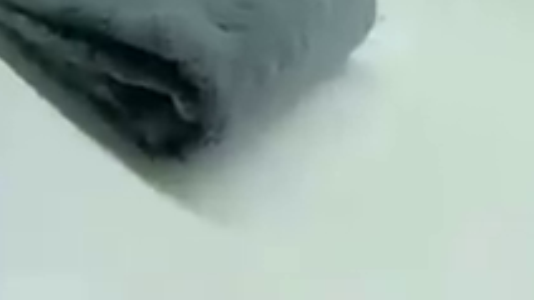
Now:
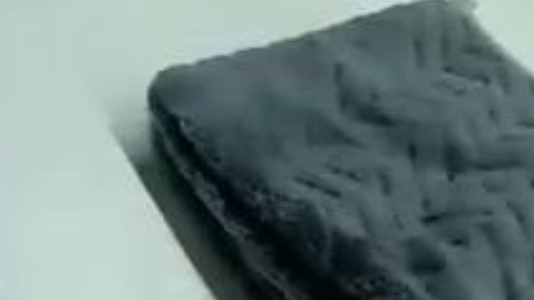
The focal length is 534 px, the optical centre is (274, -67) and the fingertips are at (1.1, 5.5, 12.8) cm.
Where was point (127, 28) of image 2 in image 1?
out of view
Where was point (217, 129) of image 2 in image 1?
out of view
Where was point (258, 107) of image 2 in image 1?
out of view
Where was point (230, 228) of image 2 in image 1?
[40, 39]
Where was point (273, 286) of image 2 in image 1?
[73, 63]
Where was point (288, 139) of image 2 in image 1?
out of view
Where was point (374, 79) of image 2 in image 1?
out of view
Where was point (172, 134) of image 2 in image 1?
out of view
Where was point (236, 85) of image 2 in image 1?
out of view
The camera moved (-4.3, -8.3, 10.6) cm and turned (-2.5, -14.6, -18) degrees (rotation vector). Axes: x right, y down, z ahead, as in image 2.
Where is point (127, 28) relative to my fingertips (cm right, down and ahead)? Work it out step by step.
In image 1: out of view, so can't triangulate
Depth ~ 26.0 cm
Right of the camera ~ -7.4 cm
Down from the camera ~ 4.8 cm
From the fingertips = (right, down, depth) - fingertips = (-7.4, 4.8, 26.0) - (1.1, 5.5, 12.8) = (-8.5, -0.7, 13.2) cm
Between the fingers? no
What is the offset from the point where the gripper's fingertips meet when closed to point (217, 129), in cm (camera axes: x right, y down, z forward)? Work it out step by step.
In image 1: out of view, so can't triangulate
Depth ~ 17.3 cm
Right of the camera ~ -1.9 cm
Down from the camera ~ 6.7 cm
From the fingertips = (right, down, depth) - fingertips = (-1.9, 6.7, 17.3) - (1.1, 5.5, 12.8) = (-3.0, 1.2, 4.5) cm
Between the fingers? no
